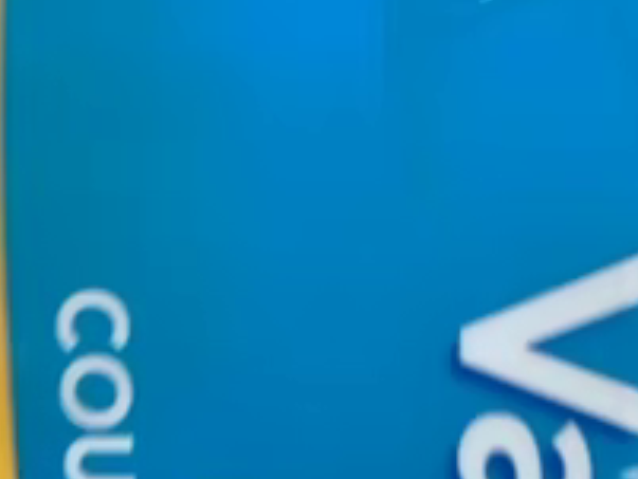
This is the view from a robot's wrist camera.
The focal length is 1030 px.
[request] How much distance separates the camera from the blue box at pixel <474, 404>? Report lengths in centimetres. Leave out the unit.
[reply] 6.2
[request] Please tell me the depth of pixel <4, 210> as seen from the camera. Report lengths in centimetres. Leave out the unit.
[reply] 6.6
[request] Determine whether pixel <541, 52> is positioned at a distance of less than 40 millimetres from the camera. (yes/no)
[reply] no
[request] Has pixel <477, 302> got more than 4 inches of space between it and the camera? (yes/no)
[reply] no
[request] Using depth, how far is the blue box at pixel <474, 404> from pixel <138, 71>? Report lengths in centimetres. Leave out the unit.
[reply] 2.8
